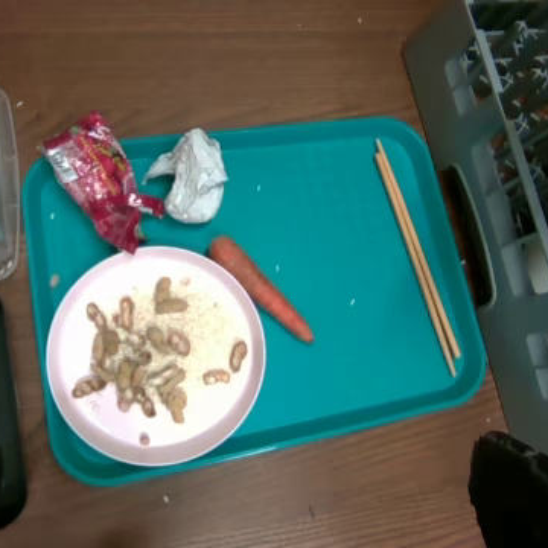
If you cut the photo vertically between the red wrapper and the carrot, would the carrot be on the right-hand piece?
Yes
In a y-up frame laid over the photo, is the y component of the offset vector from the carrot toward the red wrapper negative or positive?
Positive
To close the gap between the carrot and the red wrapper by moving only the carrot, which way should the arm slide it in the image, left or right?
Left
If you swept your eyes up from the bottom edge of the picture, which of the carrot or the red wrapper would you come to first?
The carrot
